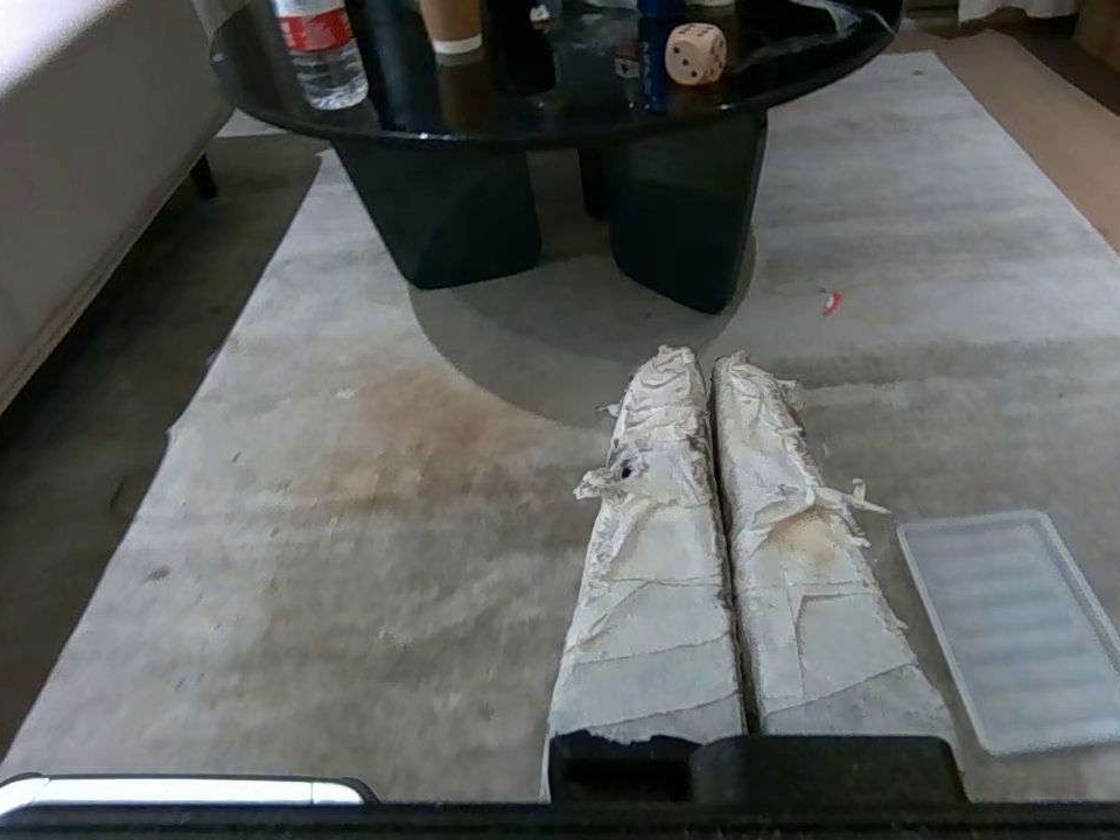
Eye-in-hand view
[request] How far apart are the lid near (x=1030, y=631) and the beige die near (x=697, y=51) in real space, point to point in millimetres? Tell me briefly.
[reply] 705 millimeters or so.
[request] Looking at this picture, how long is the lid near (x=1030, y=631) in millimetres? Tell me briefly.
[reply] Probably 271 millimeters.
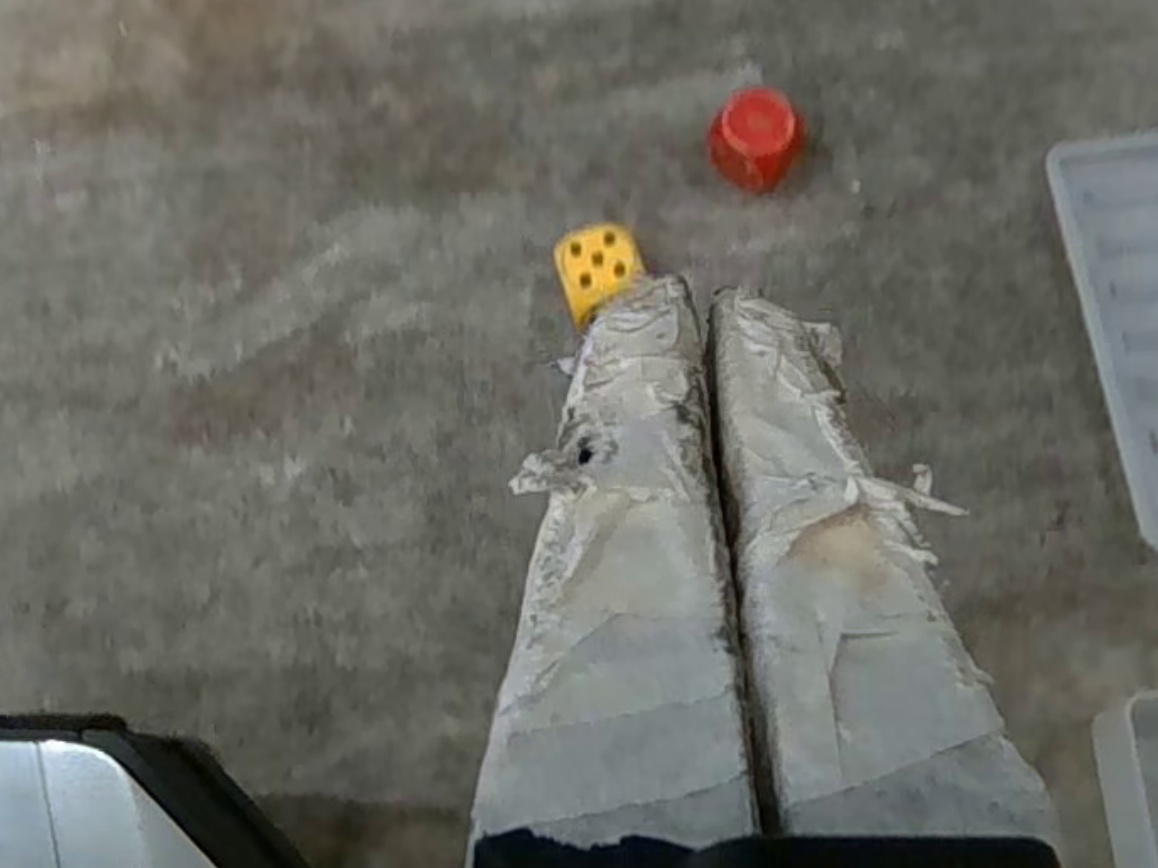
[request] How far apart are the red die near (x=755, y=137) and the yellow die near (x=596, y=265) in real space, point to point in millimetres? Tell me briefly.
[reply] 133 millimeters or so.
